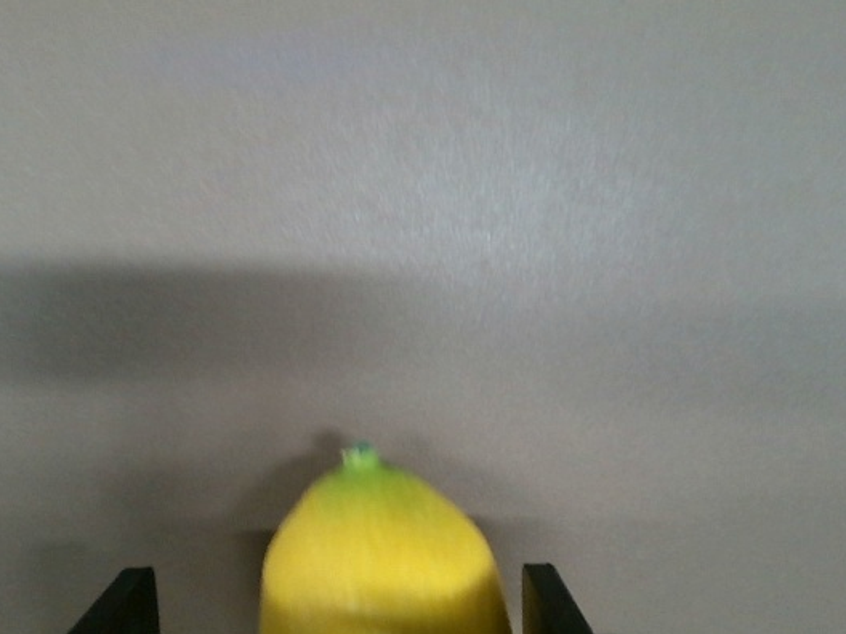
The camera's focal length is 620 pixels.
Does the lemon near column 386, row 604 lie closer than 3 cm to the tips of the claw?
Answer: Nope.
